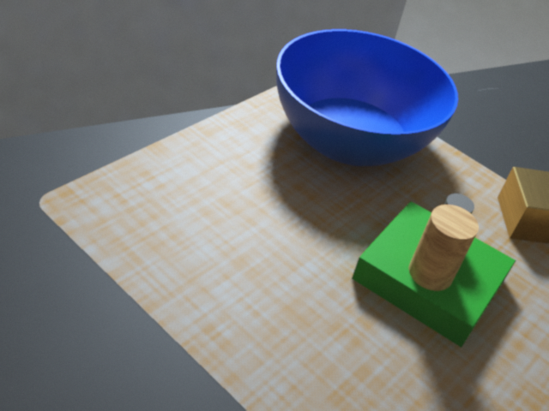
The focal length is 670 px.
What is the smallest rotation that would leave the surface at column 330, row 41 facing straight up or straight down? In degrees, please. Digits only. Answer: 82
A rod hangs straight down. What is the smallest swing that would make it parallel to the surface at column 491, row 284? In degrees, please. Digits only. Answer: 90
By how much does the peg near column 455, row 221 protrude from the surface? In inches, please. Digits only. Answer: 2
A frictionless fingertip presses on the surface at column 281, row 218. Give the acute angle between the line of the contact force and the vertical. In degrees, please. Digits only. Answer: 0
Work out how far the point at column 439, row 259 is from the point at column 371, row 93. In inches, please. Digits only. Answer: 9
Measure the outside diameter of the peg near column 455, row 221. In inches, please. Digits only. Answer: 1
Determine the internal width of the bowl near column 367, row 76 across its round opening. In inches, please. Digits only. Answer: 5
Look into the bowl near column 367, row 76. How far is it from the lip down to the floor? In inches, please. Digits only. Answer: 2
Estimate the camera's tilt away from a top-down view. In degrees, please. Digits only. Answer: 47
